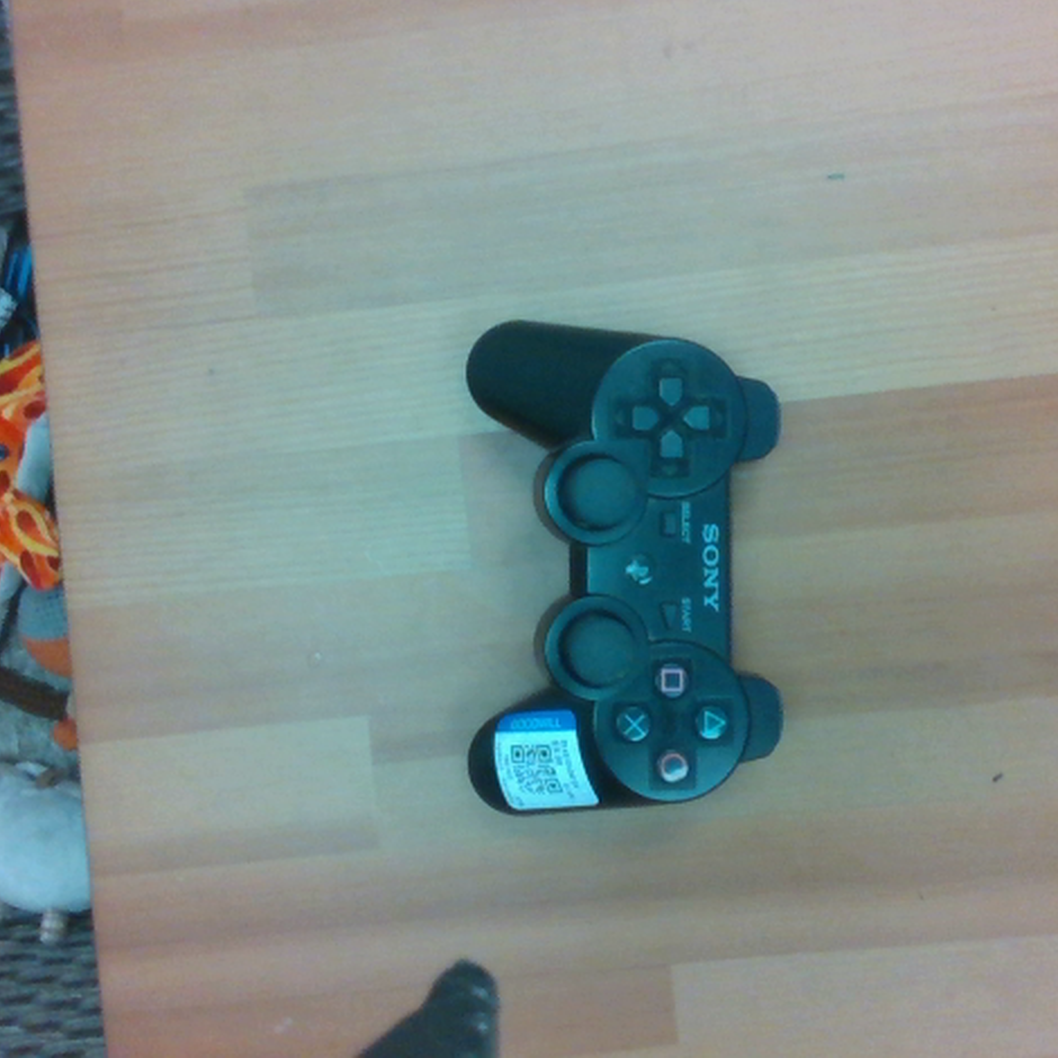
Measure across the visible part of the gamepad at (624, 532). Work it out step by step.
True size ≈ 12.2 cm
Edges: (623, 333), (626, 804)
Apparent size = √((626 - 623)² + (804 - 333)²) = 471 px
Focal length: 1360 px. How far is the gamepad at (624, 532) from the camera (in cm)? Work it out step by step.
Depth = focal length · true size / apparent size = 1360 · 12.2 / 471 = 35.2 cm
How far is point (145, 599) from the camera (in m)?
0.415
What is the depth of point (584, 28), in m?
0.409
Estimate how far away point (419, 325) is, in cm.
41.1
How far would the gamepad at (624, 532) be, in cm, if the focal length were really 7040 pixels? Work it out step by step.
Depth = focal length · true size / apparent size = 7040 · 12.2 / 471 = 182.4 cm
